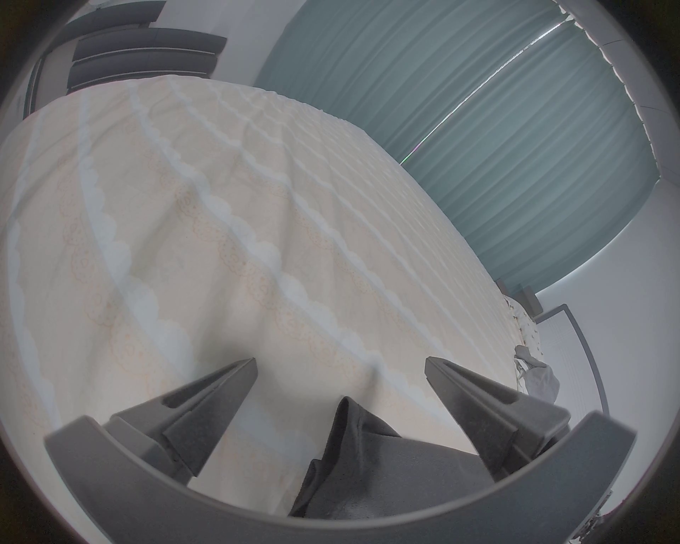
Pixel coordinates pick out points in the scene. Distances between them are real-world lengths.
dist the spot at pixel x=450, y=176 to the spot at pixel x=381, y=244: 1269 millimeters.
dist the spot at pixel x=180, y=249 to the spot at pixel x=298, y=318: 86 millimeters.
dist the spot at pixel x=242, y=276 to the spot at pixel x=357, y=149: 547 millimeters.
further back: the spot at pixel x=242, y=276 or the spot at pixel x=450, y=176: The spot at pixel x=450, y=176.
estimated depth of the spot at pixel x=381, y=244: 239 millimeters.
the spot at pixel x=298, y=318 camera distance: 117 millimeters.
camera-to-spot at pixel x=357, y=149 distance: 492 millimeters.
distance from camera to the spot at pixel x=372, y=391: 119 millimeters.
